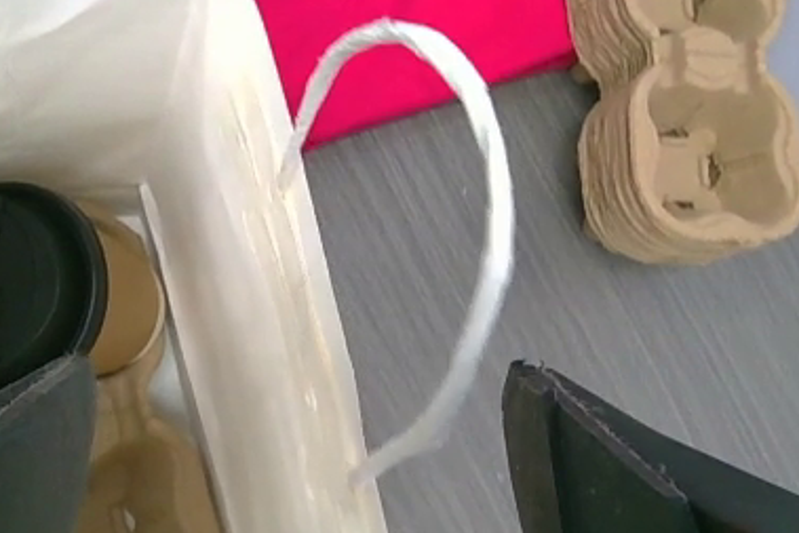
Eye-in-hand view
how far do the fingers have to go forward to get to the paper bag at 91,64 12.7 cm
Horizontal alignment with the paper bag at 91,64 requires moving which way, left or right? Left
